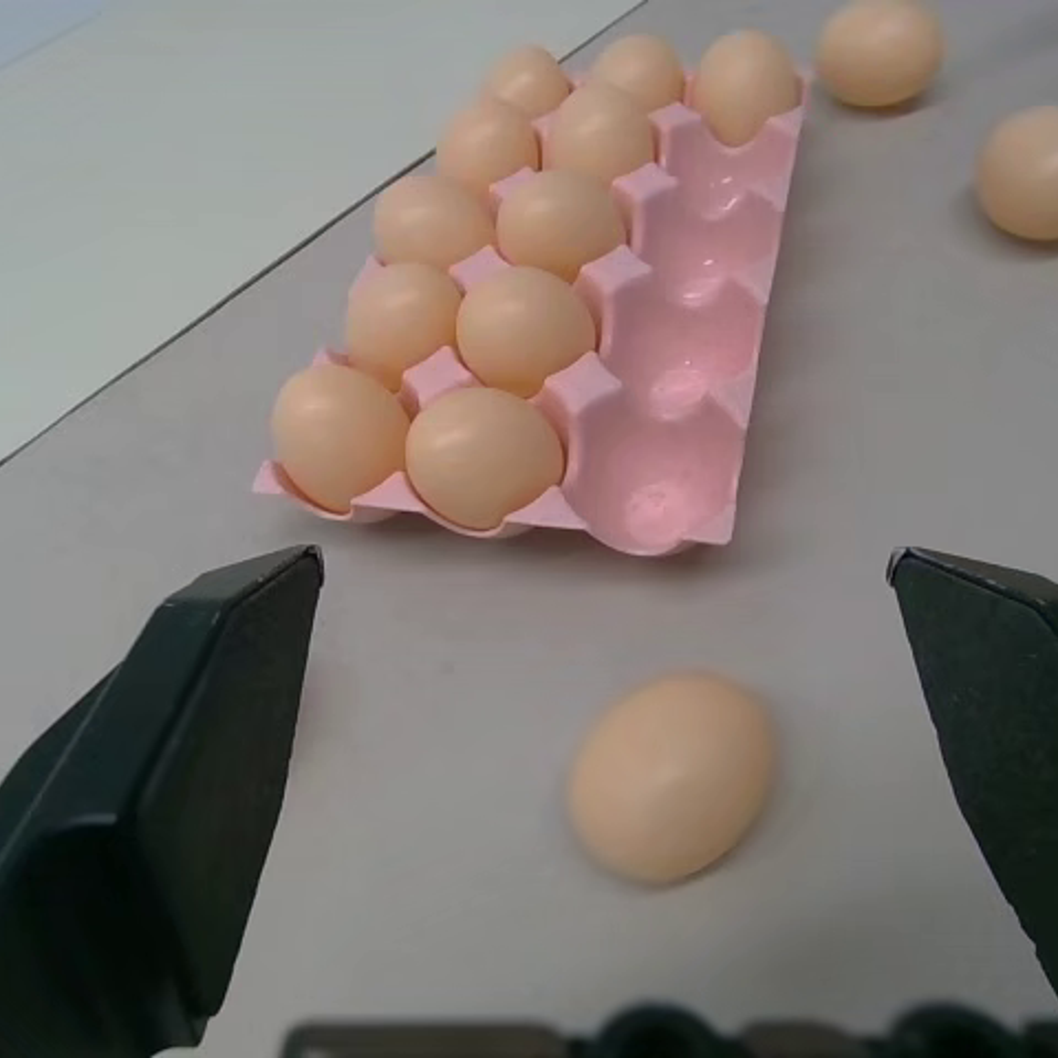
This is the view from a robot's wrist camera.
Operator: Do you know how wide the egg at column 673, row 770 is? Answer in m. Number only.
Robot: 0.036
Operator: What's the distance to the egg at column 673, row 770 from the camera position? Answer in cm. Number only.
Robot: 16.9
